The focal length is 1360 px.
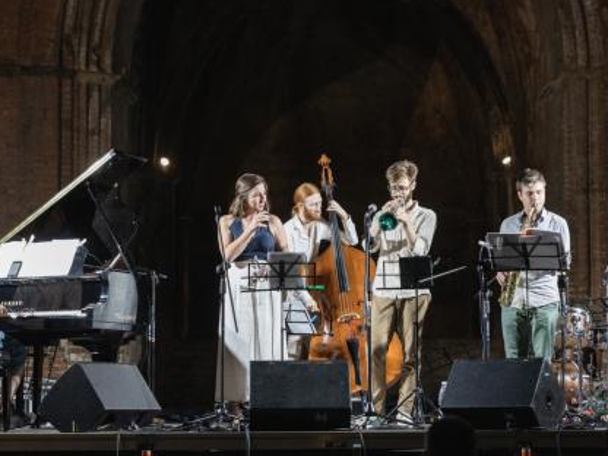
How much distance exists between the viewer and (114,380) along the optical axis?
908 centimetres

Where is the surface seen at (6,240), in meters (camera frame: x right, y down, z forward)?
(-2.39, 0.10, 11.07)

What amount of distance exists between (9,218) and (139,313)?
441cm

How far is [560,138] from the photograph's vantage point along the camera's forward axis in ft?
51.9

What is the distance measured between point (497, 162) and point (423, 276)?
15244mm

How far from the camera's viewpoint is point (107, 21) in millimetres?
15825

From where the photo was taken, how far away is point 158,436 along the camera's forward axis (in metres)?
8.42

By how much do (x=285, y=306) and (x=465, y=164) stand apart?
16.5 metres

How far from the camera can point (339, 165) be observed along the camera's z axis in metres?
27.0

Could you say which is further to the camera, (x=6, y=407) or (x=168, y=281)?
(x=168, y=281)

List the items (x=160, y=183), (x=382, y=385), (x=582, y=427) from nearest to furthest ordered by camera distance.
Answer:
1. (x=582, y=427)
2. (x=382, y=385)
3. (x=160, y=183)

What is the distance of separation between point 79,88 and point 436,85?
1228cm

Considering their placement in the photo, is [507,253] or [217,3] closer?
[507,253]

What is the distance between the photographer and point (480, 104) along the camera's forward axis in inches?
993

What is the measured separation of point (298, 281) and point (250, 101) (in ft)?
56.3

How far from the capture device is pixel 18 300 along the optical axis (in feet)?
35.2

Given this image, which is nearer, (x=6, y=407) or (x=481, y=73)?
(x=6, y=407)

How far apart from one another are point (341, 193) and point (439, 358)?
4439 mm

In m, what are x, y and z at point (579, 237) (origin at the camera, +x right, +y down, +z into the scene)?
(3.10, 0.11, 15.29)

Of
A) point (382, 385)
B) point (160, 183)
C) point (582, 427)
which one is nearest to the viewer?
point (582, 427)

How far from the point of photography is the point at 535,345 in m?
10.1

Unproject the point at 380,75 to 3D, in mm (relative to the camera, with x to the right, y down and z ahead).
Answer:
(1536, -3057, 27295)

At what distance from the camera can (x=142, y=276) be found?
11334 mm
